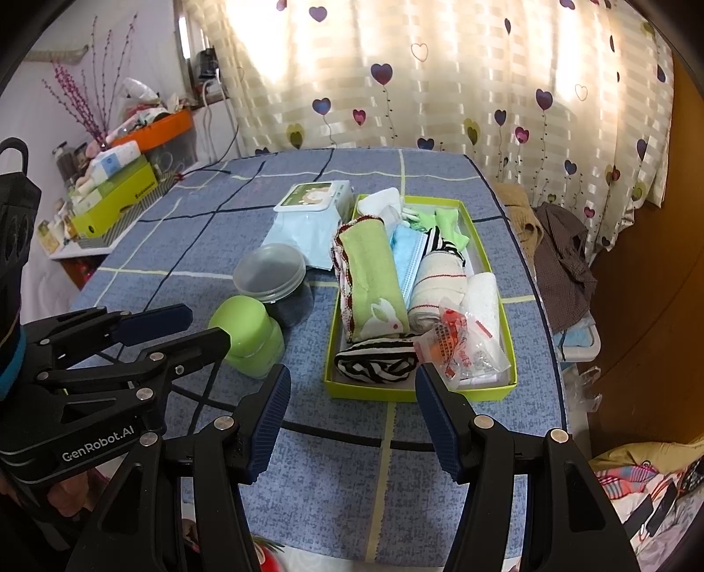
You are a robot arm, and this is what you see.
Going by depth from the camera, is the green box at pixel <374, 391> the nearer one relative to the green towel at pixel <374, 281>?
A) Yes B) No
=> A
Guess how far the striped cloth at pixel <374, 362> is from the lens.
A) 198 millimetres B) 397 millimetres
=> A
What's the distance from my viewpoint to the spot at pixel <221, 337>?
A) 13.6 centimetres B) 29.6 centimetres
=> A
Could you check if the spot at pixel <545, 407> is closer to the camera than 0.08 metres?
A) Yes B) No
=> B
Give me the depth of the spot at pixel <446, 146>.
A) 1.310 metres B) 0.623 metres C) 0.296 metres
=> B
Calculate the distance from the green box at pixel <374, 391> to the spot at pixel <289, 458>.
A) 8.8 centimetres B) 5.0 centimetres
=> A
